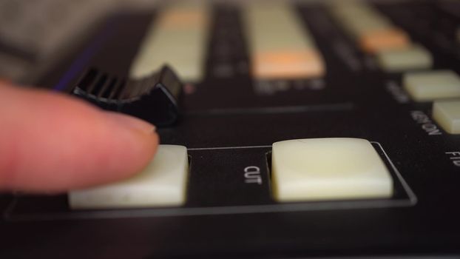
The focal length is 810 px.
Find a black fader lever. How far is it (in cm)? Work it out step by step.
Location: (134, 94)
Edge pixels: (75, 86), (177, 101)
Size in pixels = √((177 − 75)² + (101 − 86)²) = 103 px
Real size ≈ 1.9 cm
Distance from the camera = focal length × real size / size in pixels = 810 × 1.9 / 103 = 14.9 cm
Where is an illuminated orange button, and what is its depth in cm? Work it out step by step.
Location: (288, 64)
Edge pixels: (252, 65), (323, 64)
Size in pixels = √((323 − 252)² + (65 − 64)²) = 71 px
Real size ≈ 1.5 cm
Distance from the camera = focal length × real size / size in pixels = 810 × 1.5 / 71 = 17.1 cm
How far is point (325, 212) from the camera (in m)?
0.118
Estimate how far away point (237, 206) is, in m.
0.121
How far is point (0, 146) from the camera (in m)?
0.104
